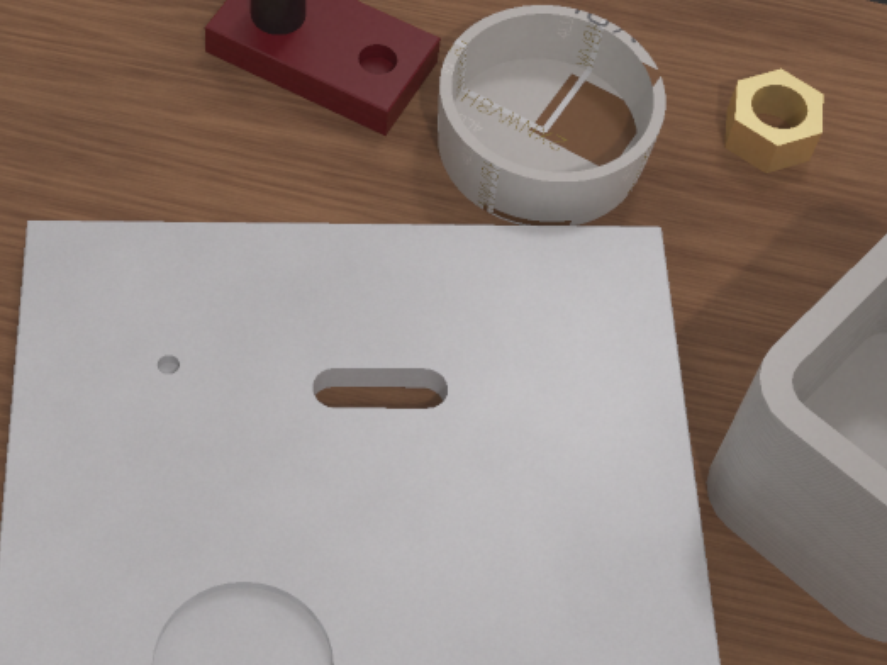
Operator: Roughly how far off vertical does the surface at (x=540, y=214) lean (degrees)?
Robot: About 5°.
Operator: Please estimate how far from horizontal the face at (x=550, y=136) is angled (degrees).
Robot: About 0°.
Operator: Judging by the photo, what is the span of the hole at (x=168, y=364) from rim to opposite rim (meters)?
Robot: About 0.006 meters.
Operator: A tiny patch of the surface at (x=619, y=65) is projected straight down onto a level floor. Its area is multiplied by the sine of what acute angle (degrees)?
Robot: About 4°.
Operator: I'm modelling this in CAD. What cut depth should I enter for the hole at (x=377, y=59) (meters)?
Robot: About 0.006 meters.
